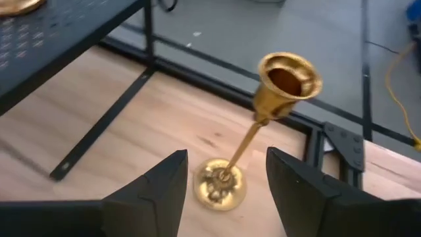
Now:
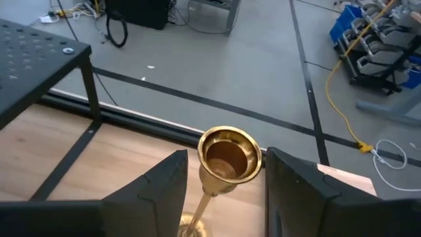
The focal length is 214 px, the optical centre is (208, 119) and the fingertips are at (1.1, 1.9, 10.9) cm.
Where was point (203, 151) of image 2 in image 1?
[266, 71]
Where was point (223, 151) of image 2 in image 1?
[278, 81]
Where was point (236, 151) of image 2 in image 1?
[290, 79]
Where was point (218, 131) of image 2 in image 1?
[277, 57]
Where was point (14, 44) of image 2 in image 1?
out of view
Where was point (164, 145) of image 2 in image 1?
[209, 98]
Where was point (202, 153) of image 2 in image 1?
[265, 72]
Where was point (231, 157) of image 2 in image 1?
[285, 85]
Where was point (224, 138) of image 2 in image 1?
[283, 65]
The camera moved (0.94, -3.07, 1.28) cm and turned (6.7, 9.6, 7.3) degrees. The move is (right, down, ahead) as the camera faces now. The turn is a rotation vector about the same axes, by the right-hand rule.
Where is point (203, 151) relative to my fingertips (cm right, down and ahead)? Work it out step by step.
Same point in image 1: (266, 71)
Lens distortion: small
Without the rotation = (266, 71) rotated by (-6.7, -9.6, -7.3) degrees = (224, 93)
Parallax in y = 93 - 151 = -58 px
Pixels from centre = 93 - 119 = -26 px
Depth = (focal length · move down - pixels from centre · move ahead) / parallax = (214 · (-3.07) - (-26) · 1.28) / (-58) = (-656.98 - (-33.28)) / (-58) = -623.7 / (-58) = 10.8 cm
Right of the camera = (x - centre x) · depth / focal length = (203 - 208) · 10.8 / 214 = -0.3 cm
Down from the camera = (y - centre y) · depth / focal length = (151 - 119) · 10.8 / 214 = 1.6 cm
Offset = (right, down, depth) - fingertips = (-0.3, 1.6, 10.8) - (1.1, 1.9, 10.9) = (-1.4, -0.3, -0.1) cm
If I closed now, would that point be between the fingertips? yes
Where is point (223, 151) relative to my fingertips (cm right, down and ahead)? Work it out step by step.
Same point in image 1: (278, 81)
Lens distortion: small
Without the rotation = (278, 81) rotated by (-6.7, -9.6, -7.3) degrees = (236, 101)
Parallax in y = 101 - 151 = -50 px
Pixels from centre = 101 - 119 = -18 px
Depth = (focal length · move down - pixels from centre · move ahead) / parallax = (214 · (-3.07) - (-18) · 1.28) / (-50) = (-656.98 - (-23.04)) / (-50) = -633.94 / (-50) = 12.7 cm
Right of the camera = (x - centre x) · depth / focal length = (223 - 208) · 12.7 / 214 = 0.9 cm
Down from the camera = (y - centre y) · depth / focal length = (151 - 119) · 12.7 / 214 = 1.9 cm
Offset = (right, down, depth) - fingertips = (0.9, 1.9, 12.7) - (1.1, 1.9, 10.9) = (-0.2, 0.0, 1.8) cm
If I closed now, would that point be between the fingertips? no
